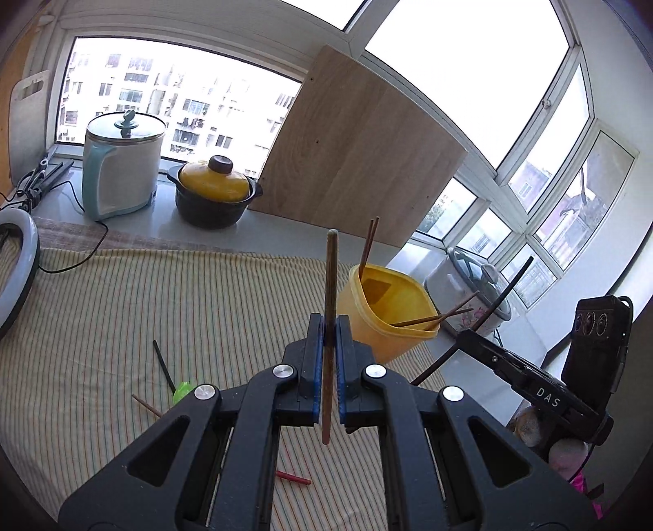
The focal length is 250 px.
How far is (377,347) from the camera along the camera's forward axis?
1.005ft

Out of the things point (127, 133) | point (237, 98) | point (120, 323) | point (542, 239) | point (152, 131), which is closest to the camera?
point (120, 323)

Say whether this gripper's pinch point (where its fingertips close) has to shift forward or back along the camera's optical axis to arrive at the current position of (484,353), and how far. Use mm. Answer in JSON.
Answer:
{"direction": "forward", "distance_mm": 32}

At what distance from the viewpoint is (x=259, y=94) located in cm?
47.9

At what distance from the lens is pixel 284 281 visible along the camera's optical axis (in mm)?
451

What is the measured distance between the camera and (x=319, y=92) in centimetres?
43.9

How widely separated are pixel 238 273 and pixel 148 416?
273mm

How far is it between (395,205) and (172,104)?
2.184 feet

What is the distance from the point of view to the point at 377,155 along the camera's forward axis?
1.922ft

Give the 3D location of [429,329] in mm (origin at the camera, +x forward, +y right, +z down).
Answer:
(331, 147, 102)

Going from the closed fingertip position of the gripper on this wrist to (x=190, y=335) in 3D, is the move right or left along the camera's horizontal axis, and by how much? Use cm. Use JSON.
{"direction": "left", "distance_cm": 17.8}

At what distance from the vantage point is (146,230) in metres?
0.36

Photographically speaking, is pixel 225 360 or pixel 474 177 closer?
pixel 225 360

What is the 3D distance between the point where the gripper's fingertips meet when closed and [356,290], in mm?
177

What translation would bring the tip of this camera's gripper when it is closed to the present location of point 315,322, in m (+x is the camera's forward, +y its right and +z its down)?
(-0.020, -0.005, -0.006)

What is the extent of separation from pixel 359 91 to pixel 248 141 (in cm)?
29.4

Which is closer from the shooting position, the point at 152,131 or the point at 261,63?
the point at 152,131

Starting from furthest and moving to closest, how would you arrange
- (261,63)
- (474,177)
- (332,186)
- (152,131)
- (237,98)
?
(474,177) > (332,186) > (237,98) > (261,63) > (152,131)

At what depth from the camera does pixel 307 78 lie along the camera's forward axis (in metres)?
0.41

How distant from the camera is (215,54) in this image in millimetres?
372

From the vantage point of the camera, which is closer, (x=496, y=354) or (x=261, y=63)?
(x=496, y=354)

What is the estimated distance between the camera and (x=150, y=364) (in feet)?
0.74

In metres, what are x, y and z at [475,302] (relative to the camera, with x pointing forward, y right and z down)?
(0.529, 0.359, 0.107)

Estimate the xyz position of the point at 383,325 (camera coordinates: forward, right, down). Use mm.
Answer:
(274, 64, 76)

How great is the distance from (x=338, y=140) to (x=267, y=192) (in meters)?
0.20

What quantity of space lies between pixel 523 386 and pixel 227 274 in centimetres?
41.2

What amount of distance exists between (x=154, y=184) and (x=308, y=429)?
49.3cm
